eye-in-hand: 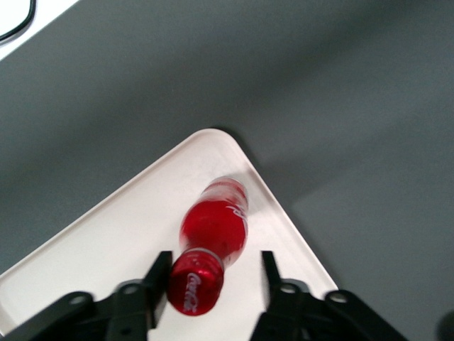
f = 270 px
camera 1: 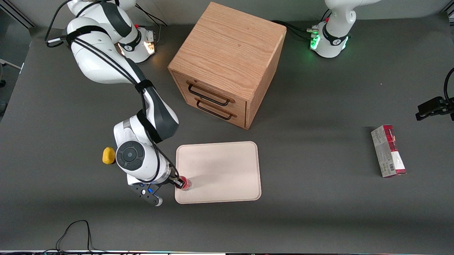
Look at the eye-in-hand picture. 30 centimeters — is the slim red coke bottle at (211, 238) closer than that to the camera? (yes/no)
Yes

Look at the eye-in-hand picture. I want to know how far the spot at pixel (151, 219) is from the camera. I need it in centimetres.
31.3

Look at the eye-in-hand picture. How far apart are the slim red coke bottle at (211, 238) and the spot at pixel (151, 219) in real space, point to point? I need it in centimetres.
16.5

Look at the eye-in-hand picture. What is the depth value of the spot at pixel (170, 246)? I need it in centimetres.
31.6

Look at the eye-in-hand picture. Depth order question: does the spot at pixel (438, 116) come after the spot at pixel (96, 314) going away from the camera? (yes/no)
Yes

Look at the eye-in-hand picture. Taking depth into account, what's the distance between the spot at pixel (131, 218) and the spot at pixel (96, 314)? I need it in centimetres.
22.3

